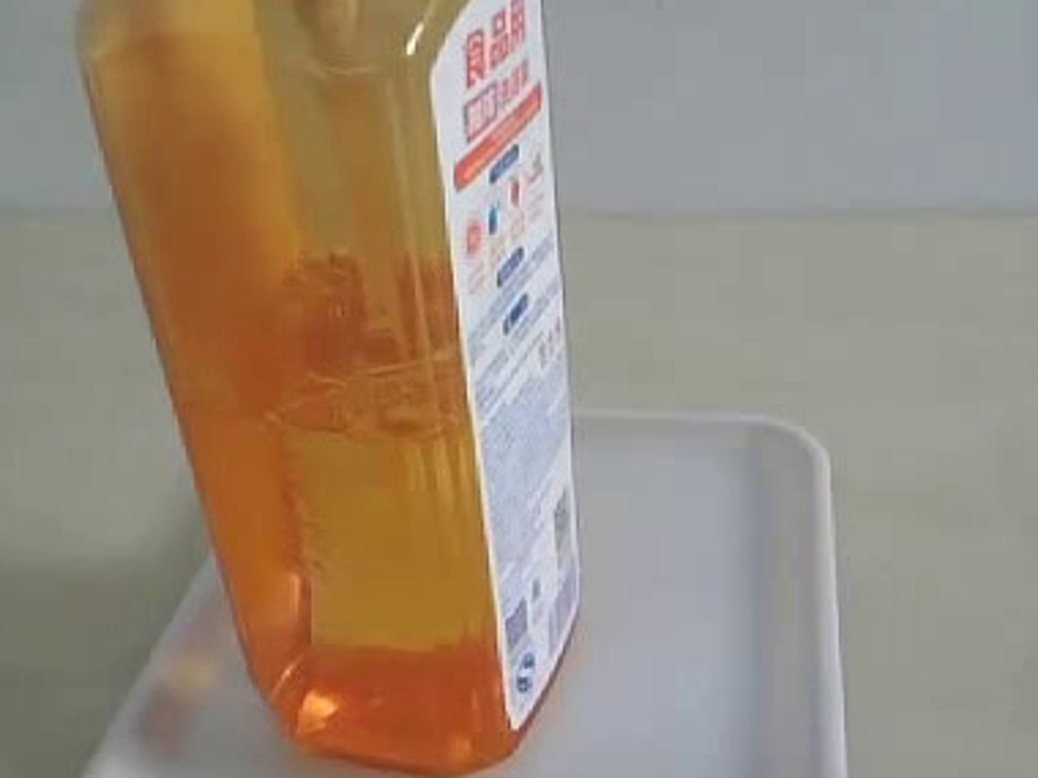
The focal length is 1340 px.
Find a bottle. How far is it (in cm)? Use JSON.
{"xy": [323, 137], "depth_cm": 25.5}
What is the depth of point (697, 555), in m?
0.433
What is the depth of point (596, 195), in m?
0.653
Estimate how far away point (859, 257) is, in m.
0.612
